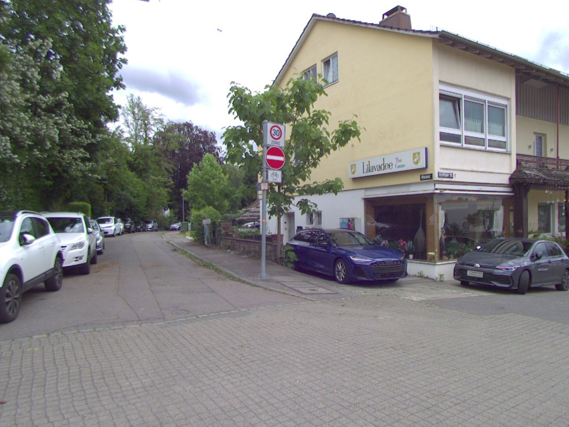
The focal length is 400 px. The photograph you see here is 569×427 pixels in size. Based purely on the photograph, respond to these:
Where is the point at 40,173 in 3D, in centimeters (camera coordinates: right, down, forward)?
(-787, -124, 1278)

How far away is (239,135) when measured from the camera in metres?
12.1

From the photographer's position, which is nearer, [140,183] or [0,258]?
[0,258]

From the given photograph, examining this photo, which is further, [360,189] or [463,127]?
[360,189]

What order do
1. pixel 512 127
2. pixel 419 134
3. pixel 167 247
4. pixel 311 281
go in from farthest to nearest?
pixel 167 247 → pixel 512 127 → pixel 419 134 → pixel 311 281

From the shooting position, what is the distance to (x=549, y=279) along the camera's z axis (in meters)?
11.2

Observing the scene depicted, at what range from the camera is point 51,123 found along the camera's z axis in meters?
11.6

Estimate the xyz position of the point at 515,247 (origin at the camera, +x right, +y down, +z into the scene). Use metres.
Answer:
(7.19, 1.02, 12.52)

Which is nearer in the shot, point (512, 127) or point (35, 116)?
point (35, 116)

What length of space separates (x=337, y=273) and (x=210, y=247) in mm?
9469

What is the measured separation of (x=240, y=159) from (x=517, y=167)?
1002cm

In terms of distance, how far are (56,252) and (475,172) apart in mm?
12104

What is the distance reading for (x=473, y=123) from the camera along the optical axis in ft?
44.0

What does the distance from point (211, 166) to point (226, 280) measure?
36234 millimetres

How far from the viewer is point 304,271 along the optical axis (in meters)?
13.3

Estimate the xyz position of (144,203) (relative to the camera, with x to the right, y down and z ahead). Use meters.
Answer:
(-17.84, -1.22, 50.53)

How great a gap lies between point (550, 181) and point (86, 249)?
616 inches

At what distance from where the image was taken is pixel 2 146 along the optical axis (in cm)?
1008

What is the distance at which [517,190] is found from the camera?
1440cm

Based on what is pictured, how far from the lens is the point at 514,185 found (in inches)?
567

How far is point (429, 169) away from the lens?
12.3 m

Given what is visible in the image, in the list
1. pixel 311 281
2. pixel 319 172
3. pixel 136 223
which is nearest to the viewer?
pixel 311 281

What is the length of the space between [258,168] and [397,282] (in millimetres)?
4941
